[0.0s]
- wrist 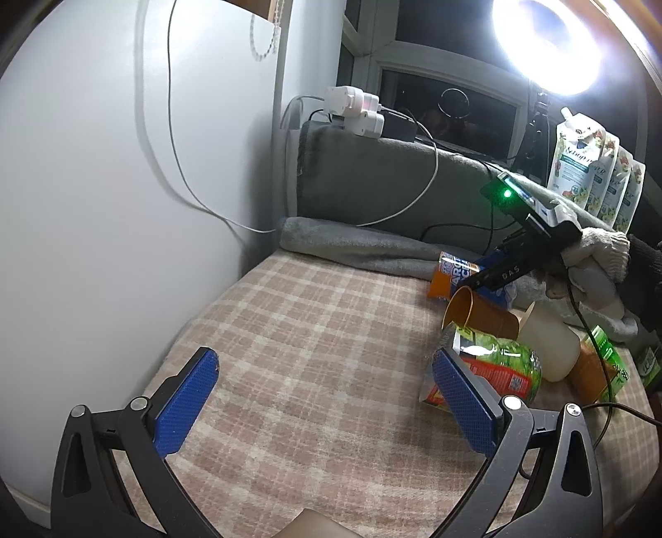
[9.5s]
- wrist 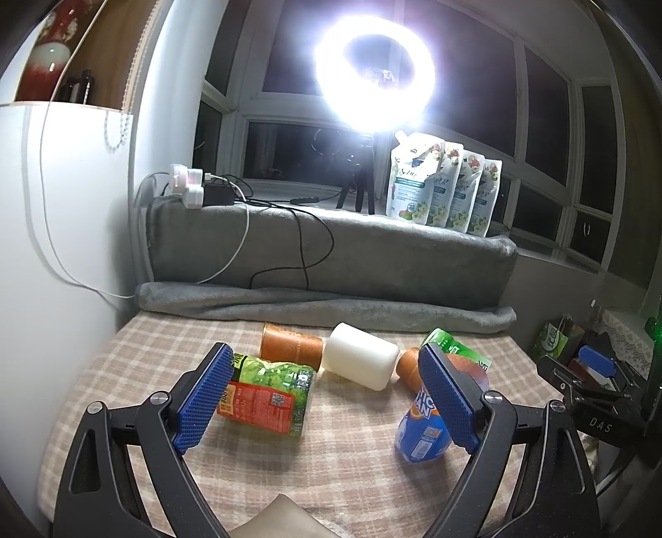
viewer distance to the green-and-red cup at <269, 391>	0.218 m
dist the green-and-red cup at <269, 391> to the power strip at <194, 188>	0.351 m
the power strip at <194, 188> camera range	0.380 m
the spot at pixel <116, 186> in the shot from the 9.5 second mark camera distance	0.330 m
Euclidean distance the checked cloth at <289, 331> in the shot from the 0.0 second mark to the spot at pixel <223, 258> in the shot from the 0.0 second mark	0.168 m
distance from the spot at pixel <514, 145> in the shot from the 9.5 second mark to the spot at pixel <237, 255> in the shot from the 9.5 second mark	1.604 m
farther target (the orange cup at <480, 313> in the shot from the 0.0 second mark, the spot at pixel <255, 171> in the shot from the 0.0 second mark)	the spot at pixel <255, 171> in the shot from the 0.0 second mark
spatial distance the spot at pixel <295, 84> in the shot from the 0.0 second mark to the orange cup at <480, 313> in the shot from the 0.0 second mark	0.457 m
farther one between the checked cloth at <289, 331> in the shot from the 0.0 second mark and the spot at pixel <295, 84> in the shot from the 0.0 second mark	the spot at pixel <295, 84> in the shot from the 0.0 second mark
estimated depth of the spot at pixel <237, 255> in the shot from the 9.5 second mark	0.439 m
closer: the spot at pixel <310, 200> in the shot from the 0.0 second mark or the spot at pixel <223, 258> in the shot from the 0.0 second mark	the spot at pixel <223, 258> in the shot from the 0.0 second mark
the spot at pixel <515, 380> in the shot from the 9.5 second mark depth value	0.341 m
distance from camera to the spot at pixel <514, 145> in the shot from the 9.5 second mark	1.055 m
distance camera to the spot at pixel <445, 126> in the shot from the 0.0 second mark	0.869 m
